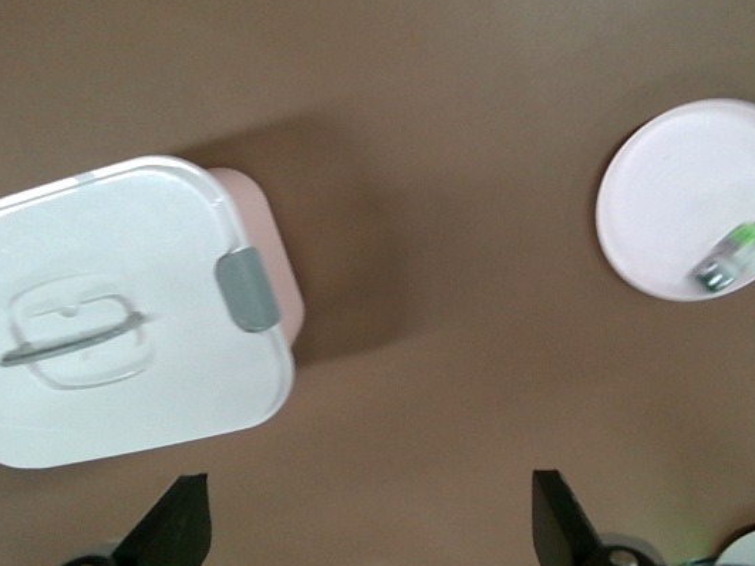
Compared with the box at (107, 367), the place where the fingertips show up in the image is lower.
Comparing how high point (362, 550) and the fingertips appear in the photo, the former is lower.
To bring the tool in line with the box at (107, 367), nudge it left.
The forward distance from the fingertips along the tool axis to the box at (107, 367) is 30.5 cm.
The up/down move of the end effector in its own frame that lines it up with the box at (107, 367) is 4.9 cm down.
